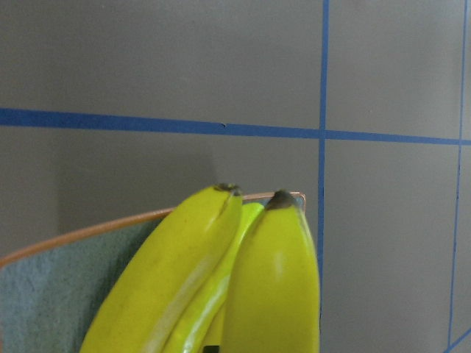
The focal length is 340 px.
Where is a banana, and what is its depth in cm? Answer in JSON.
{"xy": [135, 320], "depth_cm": 16.4}
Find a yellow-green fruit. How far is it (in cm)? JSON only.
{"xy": [187, 336], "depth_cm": 18.6}
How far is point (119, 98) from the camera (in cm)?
24.0
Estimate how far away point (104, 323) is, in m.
0.17
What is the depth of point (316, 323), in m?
0.12
